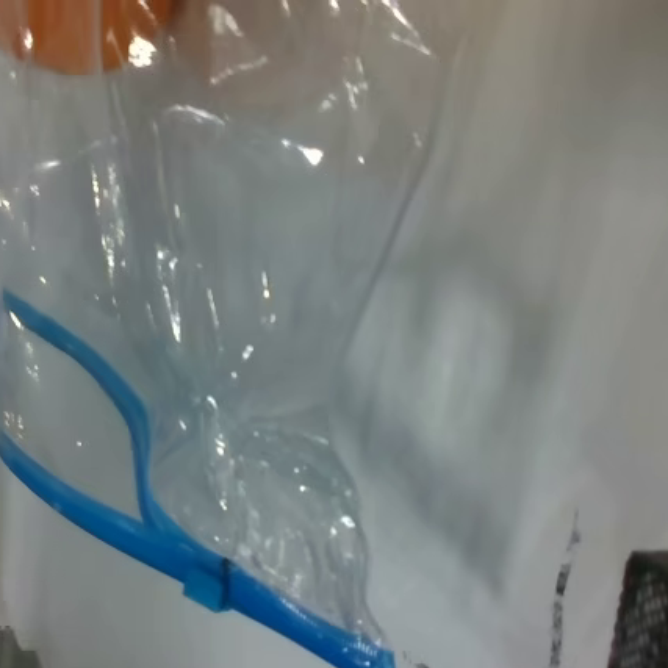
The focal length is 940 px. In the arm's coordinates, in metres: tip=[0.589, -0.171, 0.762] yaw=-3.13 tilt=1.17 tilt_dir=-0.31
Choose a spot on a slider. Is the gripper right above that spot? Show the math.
Slider: pixel (205, 585)
Going straight down, the gripper lands at: (614, 566)
Offset right in the picture ≈ -0.069 m
Offset up in the picture ≈ -0.018 m
Picture right, in the arm's axes = (cos(yaw), sin(yaw)) = (cos(-3.13), sin(-3.13)) = (-1.000, -0.012)
Picture up, in the arm's axes = (-sin(yaw), cos(yaw)) = (0.012, -1.000)
Move = offset right × picture right + offset up × picture up = -0.069 × (-1.000, -0.012) + (-0.018) × (0.012, -1.000) = (0.069, 0.019) m
New position = tip + move = (0.589, -0.171) + (0.069, 0.019) = (0.658, -0.152) m
Distance to move = √(0.069² + 0.019²) = 0.072 m
Lined up (within 0.02 m)? 0.072 ≥ 0.02, so no
